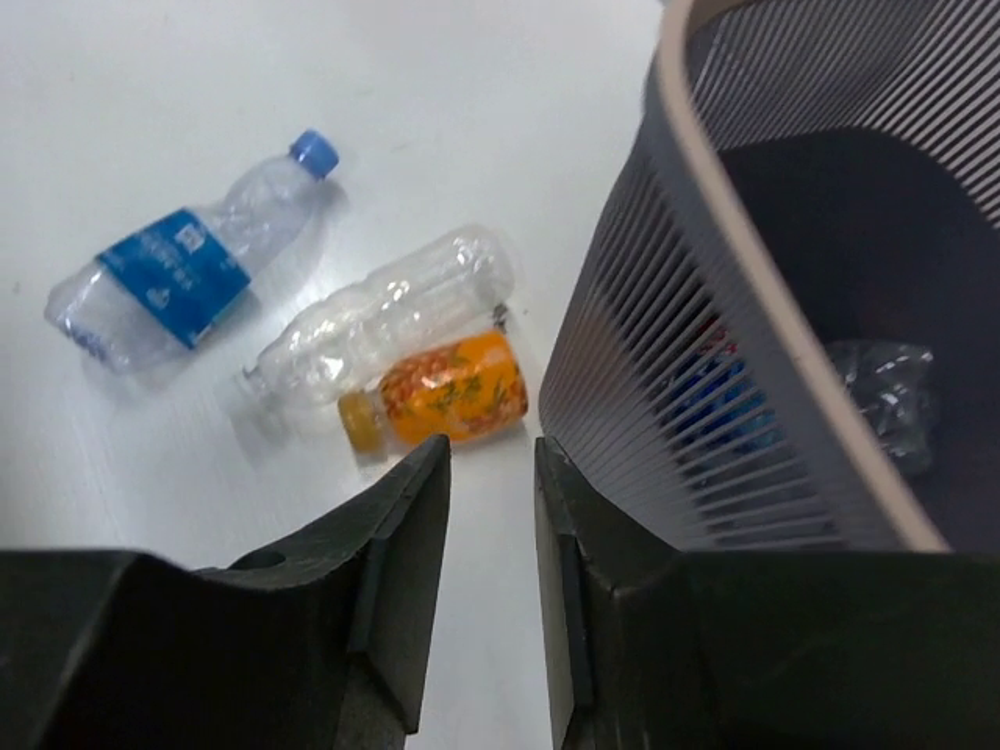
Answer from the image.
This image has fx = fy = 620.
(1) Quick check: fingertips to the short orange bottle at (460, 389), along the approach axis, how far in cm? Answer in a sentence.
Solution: Depth-wise, along the approach, the short orange bottle at (460, 389) lies in front of the fingers by 15.7 cm.
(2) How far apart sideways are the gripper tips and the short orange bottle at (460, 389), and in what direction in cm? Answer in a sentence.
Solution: The left/right displacement of the short orange bottle at (460, 389) relative to the tool tip is 2.9 cm left.
